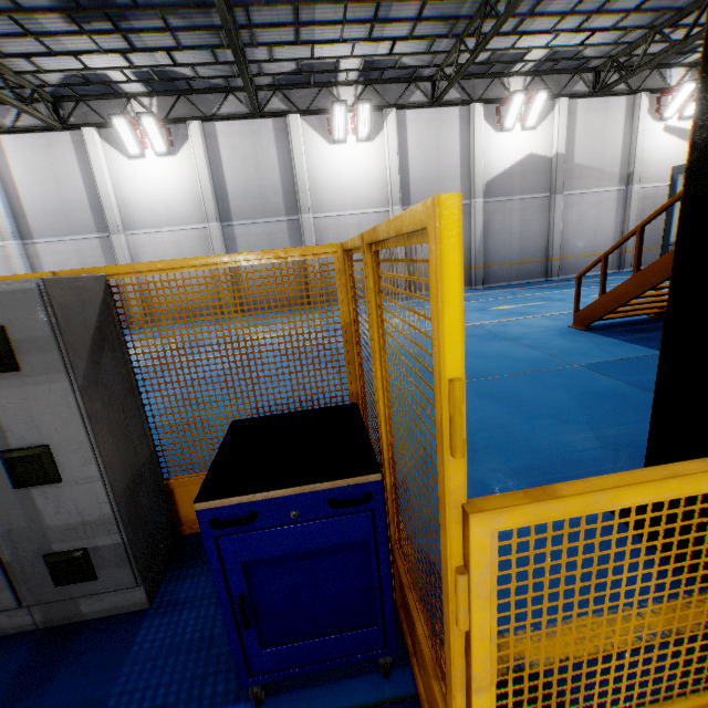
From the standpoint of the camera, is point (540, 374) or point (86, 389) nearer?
point (86, 389)

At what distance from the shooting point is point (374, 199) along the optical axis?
16.0 metres

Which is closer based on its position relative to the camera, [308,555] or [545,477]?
[308,555]

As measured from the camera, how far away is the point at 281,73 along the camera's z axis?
13.6 m

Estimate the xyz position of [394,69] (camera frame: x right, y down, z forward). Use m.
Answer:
(1.60, -11.31, 14.05)

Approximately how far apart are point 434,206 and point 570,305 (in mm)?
12258

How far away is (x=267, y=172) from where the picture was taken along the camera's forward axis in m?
15.2

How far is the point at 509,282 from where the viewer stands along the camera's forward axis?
17844 mm

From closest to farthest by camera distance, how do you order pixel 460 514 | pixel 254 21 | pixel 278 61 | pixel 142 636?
pixel 460 514, pixel 142 636, pixel 254 21, pixel 278 61

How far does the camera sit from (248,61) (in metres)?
12.6

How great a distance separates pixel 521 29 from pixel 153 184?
1507cm

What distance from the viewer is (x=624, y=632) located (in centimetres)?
196

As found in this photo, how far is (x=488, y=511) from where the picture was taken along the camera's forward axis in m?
0.89

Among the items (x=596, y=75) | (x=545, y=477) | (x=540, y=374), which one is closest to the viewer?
(x=545, y=477)

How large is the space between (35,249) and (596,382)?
2005 cm

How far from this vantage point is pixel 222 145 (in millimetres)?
14758

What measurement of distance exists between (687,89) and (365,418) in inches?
902

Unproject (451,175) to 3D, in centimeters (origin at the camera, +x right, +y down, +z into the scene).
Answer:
(448, -818, 1620)

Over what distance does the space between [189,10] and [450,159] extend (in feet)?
35.8

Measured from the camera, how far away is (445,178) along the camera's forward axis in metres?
16.2

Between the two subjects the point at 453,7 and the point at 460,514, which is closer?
the point at 460,514

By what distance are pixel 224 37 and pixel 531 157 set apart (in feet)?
44.2

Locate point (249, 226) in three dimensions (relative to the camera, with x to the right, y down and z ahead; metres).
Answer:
(-4.63, -5.65, 15.66)
